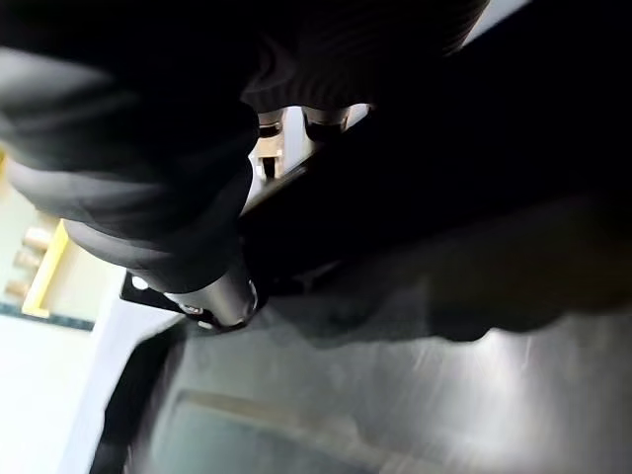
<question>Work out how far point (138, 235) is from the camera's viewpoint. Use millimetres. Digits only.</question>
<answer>63</answer>
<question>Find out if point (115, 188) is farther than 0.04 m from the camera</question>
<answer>yes</answer>
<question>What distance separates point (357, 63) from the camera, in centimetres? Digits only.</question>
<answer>7.1</answer>
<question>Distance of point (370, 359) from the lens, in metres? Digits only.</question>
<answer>0.108</answer>
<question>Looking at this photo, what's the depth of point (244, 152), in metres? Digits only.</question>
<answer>0.065</answer>
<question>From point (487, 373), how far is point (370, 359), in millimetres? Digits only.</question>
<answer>35</answer>
